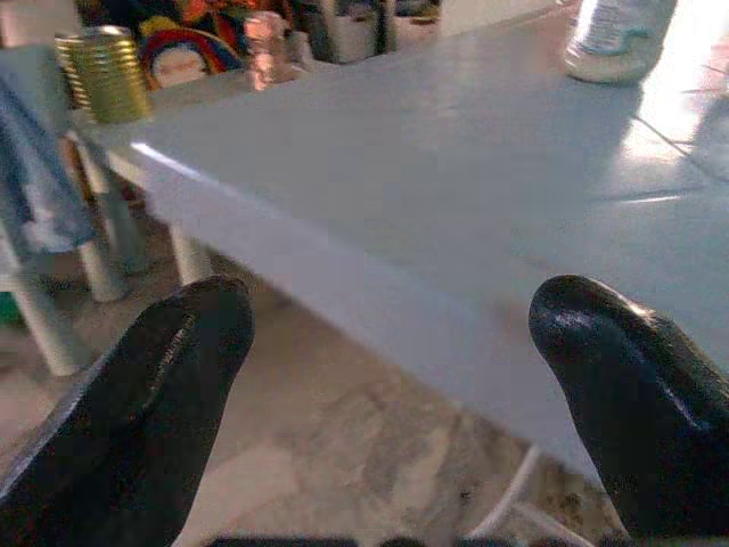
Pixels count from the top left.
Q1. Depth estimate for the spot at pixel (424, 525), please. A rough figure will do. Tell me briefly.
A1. Estimated at 33 inches.

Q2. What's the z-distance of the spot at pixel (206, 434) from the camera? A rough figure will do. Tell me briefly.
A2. About 3 inches from the camera.

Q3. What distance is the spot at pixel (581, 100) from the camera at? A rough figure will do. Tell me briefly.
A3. 11 inches, roughly.

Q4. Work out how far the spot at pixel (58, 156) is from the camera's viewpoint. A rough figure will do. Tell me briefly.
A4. 33 inches from the camera.

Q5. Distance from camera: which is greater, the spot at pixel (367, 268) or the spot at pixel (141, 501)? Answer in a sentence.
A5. The spot at pixel (367, 268) is further.

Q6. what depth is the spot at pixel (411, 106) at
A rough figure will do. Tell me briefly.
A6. Depth: 11 inches.

